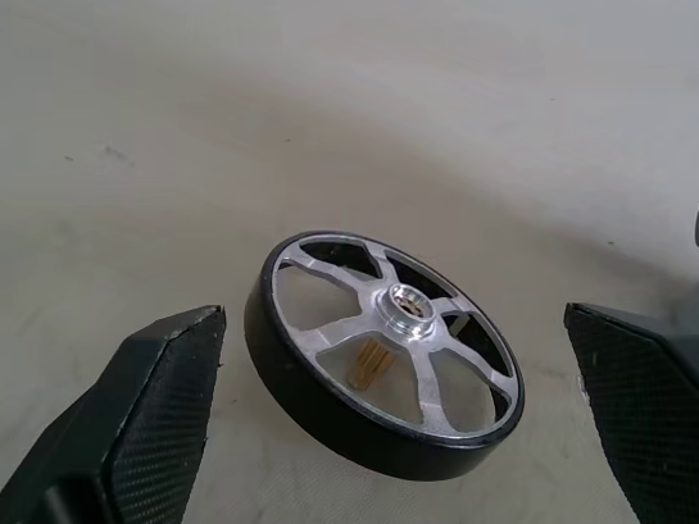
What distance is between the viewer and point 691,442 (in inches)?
2.60

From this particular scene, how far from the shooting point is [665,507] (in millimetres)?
71

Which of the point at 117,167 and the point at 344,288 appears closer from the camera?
the point at 344,288

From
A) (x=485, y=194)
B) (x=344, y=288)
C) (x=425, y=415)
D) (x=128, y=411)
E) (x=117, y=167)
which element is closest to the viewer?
(x=128, y=411)

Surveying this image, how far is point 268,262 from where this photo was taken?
13.4 cm

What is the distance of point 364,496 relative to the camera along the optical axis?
13.3 cm

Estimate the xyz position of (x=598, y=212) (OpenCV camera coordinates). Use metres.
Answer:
(0.127, -0.025, 0.258)

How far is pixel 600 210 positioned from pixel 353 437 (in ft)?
0.68

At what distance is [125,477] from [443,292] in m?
0.13

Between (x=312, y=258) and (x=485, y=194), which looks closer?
(x=312, y=258)

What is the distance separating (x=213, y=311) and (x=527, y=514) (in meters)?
0.11

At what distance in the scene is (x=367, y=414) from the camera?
0.354 feet

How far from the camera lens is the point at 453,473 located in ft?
0.40

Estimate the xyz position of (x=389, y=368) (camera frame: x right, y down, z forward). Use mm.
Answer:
(13, 34, 159)

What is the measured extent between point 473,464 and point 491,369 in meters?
0.03

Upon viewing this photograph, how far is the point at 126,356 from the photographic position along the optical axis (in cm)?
7.1

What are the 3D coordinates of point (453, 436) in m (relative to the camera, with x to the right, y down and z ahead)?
(0.024, 0.041, 0.116)

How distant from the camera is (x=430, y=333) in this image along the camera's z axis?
141 mm

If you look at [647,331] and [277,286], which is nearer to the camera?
[647,331]

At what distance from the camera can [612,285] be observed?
0.22m

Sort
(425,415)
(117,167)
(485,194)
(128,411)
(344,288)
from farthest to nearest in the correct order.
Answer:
(485,194) > (117,167) > (344,288) > (425,415) > (128,411)

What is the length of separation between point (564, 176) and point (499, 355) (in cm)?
15.8
